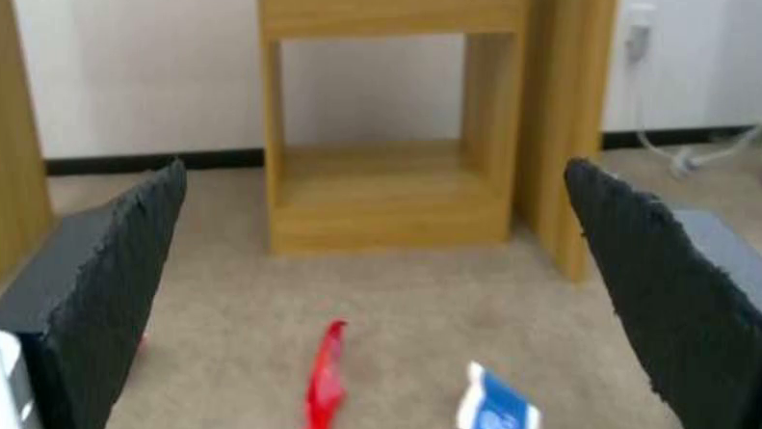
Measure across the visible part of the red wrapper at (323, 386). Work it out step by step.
Physical span: about 6.1 cm
Opposite edges: (308, 383), (345, 392)
Apparent span = sqrt((345 - 308)^2 + (392 - 383)^2) = 38 px
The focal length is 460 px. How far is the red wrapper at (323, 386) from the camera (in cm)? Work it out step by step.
Depth = focal length * physical span / apparent span = 460 * 6.1 / 38 = 73.8 cm
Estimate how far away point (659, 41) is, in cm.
150.8
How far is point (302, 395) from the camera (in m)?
0.759
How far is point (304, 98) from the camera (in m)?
1.494
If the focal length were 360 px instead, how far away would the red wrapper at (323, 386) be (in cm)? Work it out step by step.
Depth = focal length * physical span / apparent span = 360 * 6.1 / 38 = 57.8 cm
